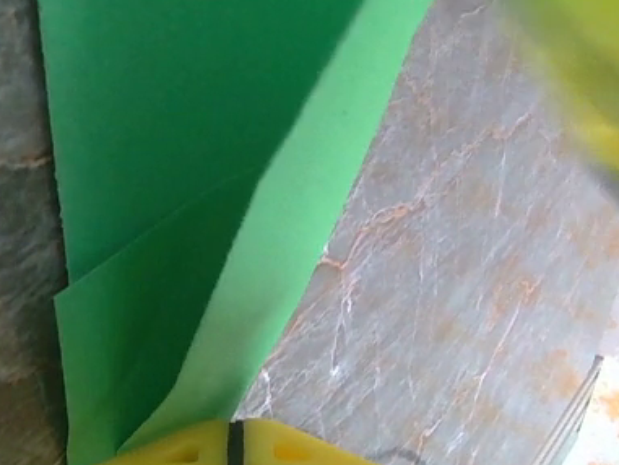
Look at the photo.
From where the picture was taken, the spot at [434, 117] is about 12.5cm away.
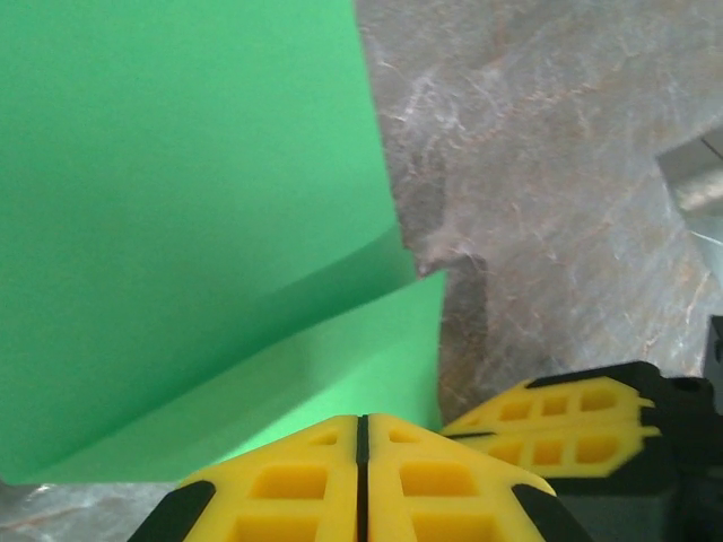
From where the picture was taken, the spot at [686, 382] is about 12.2cm away.
